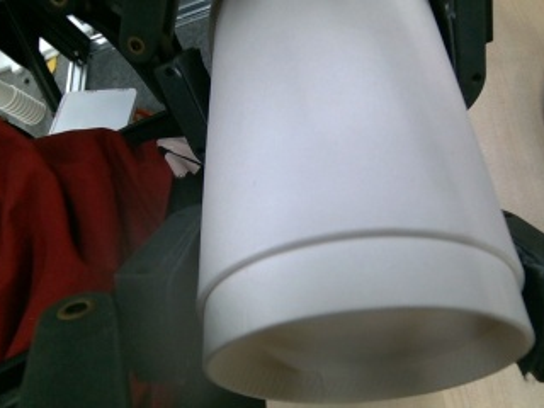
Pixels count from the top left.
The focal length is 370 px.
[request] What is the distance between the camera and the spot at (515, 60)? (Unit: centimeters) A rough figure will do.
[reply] 19
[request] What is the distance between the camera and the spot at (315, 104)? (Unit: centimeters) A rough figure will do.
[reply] 6
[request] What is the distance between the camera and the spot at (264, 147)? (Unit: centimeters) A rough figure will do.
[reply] 6
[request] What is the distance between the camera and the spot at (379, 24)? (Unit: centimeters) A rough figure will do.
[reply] 7
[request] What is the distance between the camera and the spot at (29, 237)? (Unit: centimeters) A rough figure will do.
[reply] 25
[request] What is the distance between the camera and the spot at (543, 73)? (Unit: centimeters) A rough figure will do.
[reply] 18
